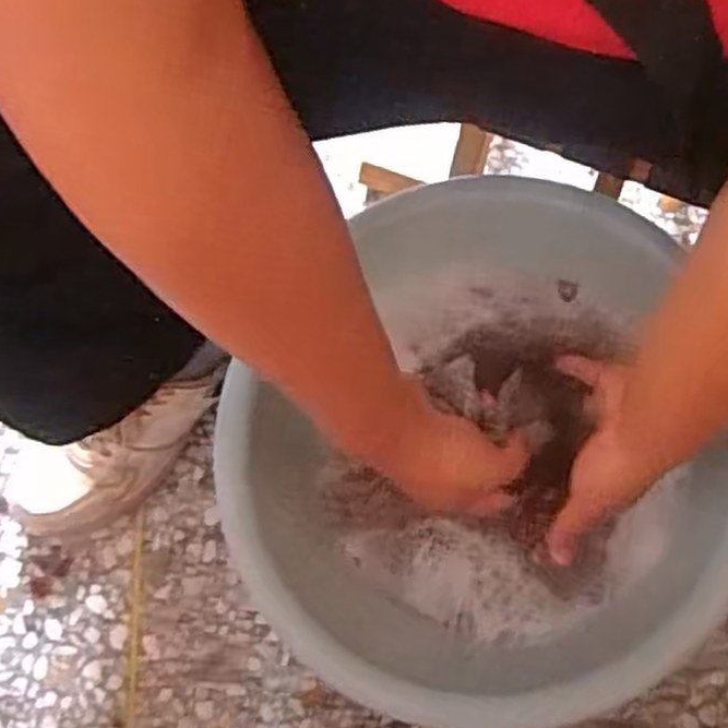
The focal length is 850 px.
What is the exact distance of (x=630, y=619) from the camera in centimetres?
53.6

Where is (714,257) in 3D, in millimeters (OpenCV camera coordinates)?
(156, -47, 359)

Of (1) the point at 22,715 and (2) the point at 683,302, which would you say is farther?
(1) the point at 22,715

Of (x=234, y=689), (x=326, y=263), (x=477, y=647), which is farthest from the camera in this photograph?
(x=234, y=689)

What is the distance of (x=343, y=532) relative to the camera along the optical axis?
63.6 centimetres

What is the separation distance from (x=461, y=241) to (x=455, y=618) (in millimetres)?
272

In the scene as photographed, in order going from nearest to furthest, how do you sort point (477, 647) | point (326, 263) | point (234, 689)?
point (326, 263)
point (477, 647)
point (234, 689)

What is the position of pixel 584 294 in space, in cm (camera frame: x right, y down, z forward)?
(16.6, -5.2, 62.0)

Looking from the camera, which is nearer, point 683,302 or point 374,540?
point 683,302

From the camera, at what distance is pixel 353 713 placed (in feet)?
2.13

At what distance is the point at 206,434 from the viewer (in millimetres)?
718

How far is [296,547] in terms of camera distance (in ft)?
2.09

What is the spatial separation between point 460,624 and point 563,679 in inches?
3.83

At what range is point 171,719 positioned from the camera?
672 mm

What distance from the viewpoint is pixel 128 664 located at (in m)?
0.69

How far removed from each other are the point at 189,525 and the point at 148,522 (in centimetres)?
3.3

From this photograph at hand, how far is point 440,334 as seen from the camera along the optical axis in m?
0.64

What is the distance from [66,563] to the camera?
71.5cm

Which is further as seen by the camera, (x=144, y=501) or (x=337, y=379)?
(x=144, y=501)

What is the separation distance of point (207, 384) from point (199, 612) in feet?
0.59

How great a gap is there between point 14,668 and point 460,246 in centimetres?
46.2

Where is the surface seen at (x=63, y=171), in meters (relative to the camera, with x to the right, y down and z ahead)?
(-0.095, -0.063, 0.294)

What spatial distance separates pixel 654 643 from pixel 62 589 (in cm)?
45.2
